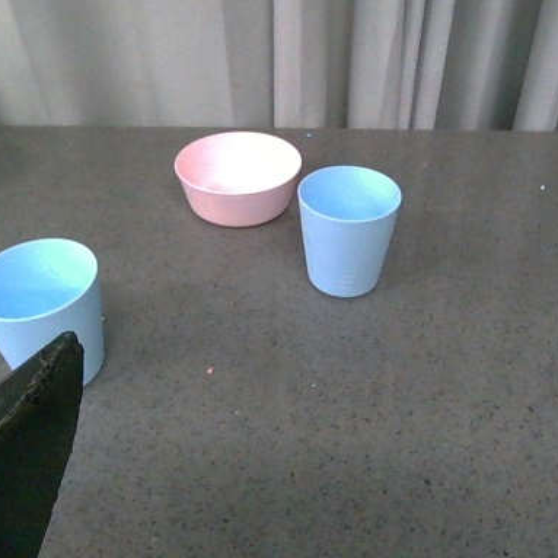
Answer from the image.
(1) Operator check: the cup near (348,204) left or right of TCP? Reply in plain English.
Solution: Hmm, right.
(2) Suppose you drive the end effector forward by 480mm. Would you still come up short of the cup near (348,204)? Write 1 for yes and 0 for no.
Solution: 0
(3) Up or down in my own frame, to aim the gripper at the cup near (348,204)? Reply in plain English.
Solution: Move down.
